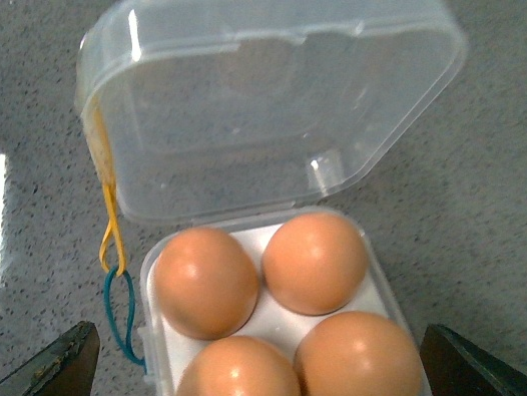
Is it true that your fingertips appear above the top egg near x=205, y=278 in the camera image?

no

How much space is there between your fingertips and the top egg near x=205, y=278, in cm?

roughly 4.3 cm

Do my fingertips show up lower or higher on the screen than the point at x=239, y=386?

higher

